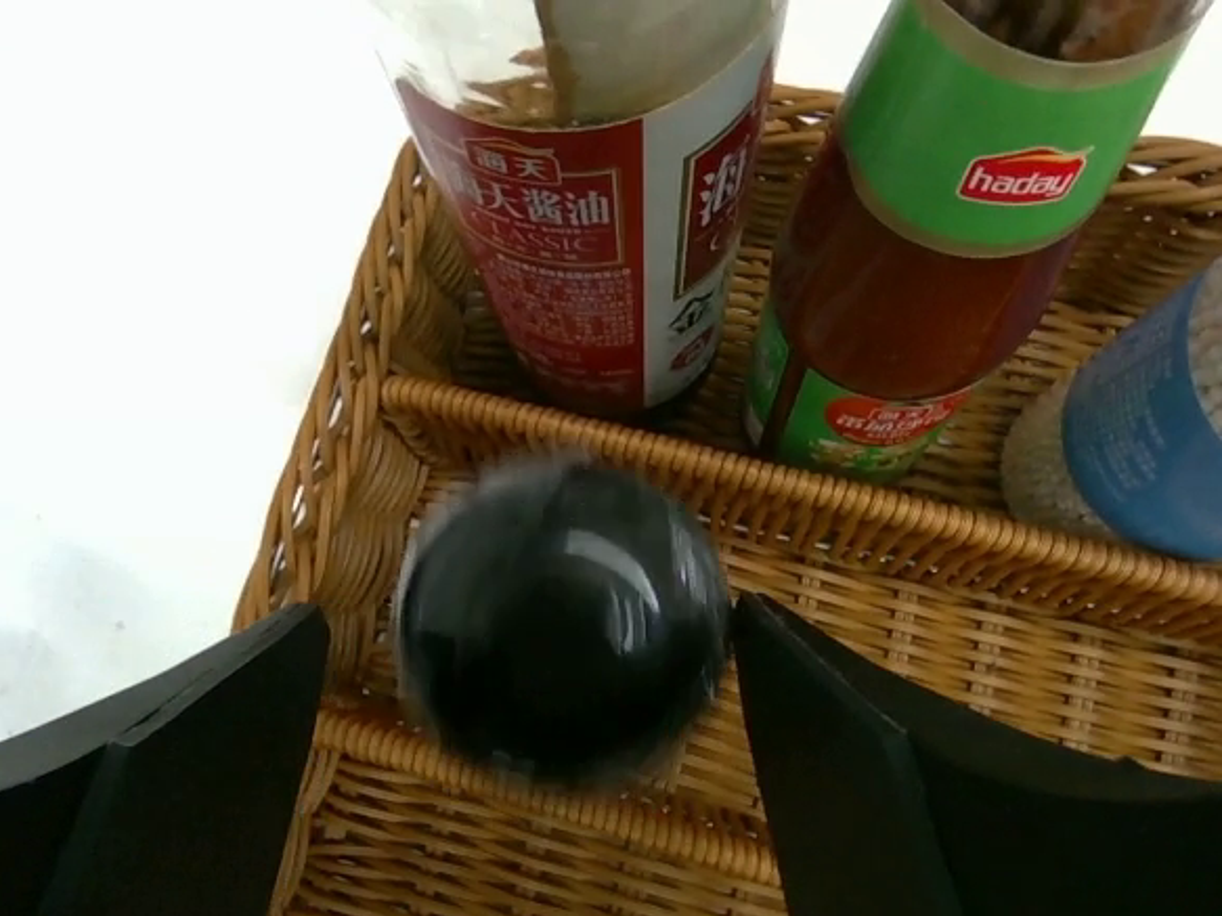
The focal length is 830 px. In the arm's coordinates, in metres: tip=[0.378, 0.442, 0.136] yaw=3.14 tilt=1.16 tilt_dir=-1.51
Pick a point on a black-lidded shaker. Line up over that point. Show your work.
Black-lidded shaker: at (562, 617)
Going straight down, the gripper lands at: (527, 617)
Offset right in the image ≈ 0.008 m
Offset up in the image ≈ -0.003 m
Image right, in the arm's axes = (cos(yaw), sin(yaw)) = (cos(3.14), sin(3.14)) = (-1.000, 0.002)
Image up, in the arm's axes = (-sin(yaw), cos(yaw)) = (-0.002, -1.000)
Move = offset right × image right + offset up × image up = 0.008 × (-1.000, 0.002) + (-0.003) × (-0.002, -1.000) = (-0.008, 0.003) m
New position = tip + move = (0.378, 0.442) + (-0.008, 0.003) = (0.370, 0.445) m
Length of the move = √((-0.008)² + 0.003²) = 0.009 m
Lined up before the move (within 0.02 m)? 0.009 < 0.02, so yes
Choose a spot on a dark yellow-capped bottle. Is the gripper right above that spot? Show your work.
Dark yellow-capped bottle: at (917, 231)
Going straight down, the gripper lands at: (527, 617)
Offset right in the image ≈ 0.066 m
Offset up in the image ≈ 0.050 m
Image right, in the arm's axes = (cos(yaw), sin(yaw)) = (cos(3.14), sin(3.14)) = (-1.000, 0.002)
Image up, in the arm's axes = (-sin(yaw), cos(yaw)) = (-0.002, -1.000)
Move = offset right × image right + offset up × image up = 0.066 × (-1.000, 0.002) + 0.050 × (-0.002, -1.000) = (-0.066, -0.050) m
New position = tip + move = (0.378, 0.442) + (-0.066, -0.050) = (0.312, 0.392) m
Length of the move = √((-0.066)² + (-0.050)²) = 0.083 m
Lined up (within 0.02 m)? 0.083 ≥ 0.02, so no
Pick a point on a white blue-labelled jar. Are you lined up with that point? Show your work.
White blue-labelled jar: at (1139, 418)
Going straight down, the gripper lands at: (527, 617)
Offset right in the image ≈ 0.124 m
Offset up in the image ≈ 0.040 m
Image right, in the arm's axes = (cos(yaw), sin(yaw)) = (cos(3.14), sin(3.14)) = (-1.000, 0.002)
Image up, in the arm's axes = (-sin(yaw), cos(yaw)) = (-0.002, -1.000)
Move = offset right × image right + offset up × image up = 0.124 × (-1.000, 0.002) + 0.040 × (-0.002, -1.000) = (-0.124, -0.040) m
New position = tip + move = (0.378, 0.442) + (-0.124, -0.040) = (0.254, 0.402) m
Length of the move = √((-0.124)² + (-0.040)²) = 0.130 m
Lined up (within 0.02 m)? 0.130 ≥ 0.02, so no
